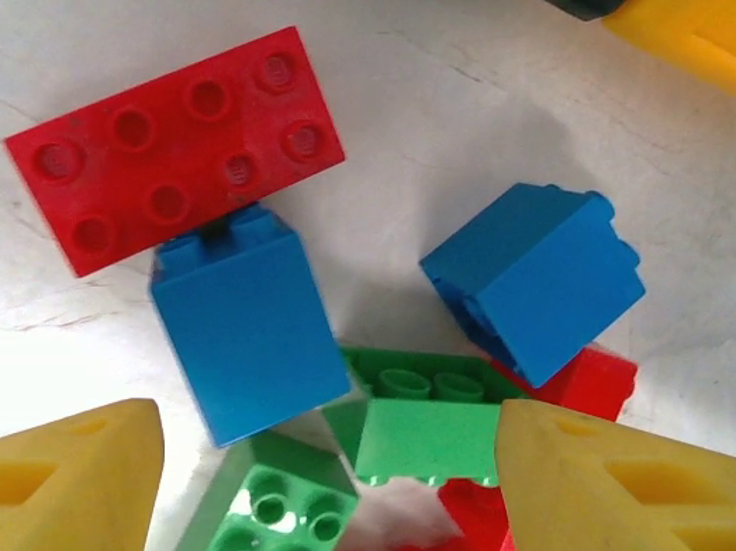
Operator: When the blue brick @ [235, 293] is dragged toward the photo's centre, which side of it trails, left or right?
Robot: left
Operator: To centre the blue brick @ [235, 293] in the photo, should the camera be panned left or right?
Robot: left
